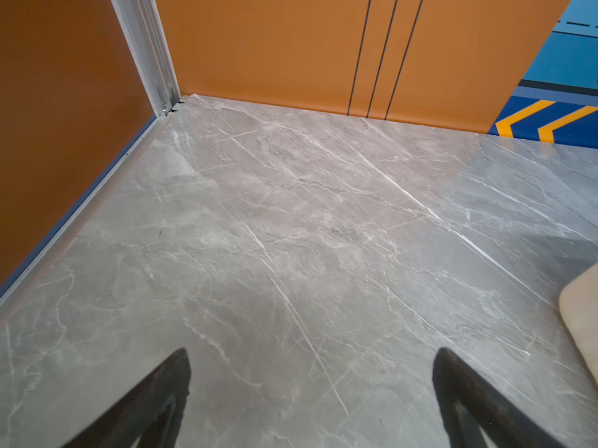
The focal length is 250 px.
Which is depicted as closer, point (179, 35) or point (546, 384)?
point (546, 384)

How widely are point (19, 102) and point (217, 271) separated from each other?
0.246 metres

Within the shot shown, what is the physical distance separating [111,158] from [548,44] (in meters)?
0.670

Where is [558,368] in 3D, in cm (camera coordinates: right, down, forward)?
(22.2, 11.5, 20.0)

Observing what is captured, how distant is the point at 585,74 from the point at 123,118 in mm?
732

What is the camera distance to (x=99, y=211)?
0.281 m

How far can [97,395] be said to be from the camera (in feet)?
0.600

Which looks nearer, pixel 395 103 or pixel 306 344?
pixel 306 344

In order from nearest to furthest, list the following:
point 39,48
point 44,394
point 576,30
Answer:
point 44,394 → point 39,48 → point 576,30

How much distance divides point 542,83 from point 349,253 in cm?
45.6

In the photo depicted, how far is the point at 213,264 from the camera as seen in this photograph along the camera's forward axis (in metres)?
0.248

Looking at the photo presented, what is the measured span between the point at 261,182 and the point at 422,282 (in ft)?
0.704

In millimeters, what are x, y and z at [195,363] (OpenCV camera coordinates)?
(-77, 98, 196)

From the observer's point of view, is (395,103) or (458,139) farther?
(395,103)

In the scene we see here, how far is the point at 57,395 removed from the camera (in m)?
0.183

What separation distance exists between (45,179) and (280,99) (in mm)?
343

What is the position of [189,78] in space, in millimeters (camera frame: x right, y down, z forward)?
(-193, -242, 458)

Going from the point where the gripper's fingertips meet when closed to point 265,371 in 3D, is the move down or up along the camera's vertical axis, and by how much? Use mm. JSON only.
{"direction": "down", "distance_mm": 55}

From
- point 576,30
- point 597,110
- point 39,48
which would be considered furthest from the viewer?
point 597,110

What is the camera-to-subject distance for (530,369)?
0.654 feet

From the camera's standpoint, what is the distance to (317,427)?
17.4cm

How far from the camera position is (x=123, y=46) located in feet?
1.239

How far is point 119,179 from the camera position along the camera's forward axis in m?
0.313

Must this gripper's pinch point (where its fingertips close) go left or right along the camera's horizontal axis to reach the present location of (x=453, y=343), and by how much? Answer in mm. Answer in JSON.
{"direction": "right", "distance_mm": 129}

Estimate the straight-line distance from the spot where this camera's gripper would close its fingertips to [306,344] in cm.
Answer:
12.0

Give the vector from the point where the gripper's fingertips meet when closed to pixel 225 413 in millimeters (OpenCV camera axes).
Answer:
(-55, 72, 83)

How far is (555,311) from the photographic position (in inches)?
9.09
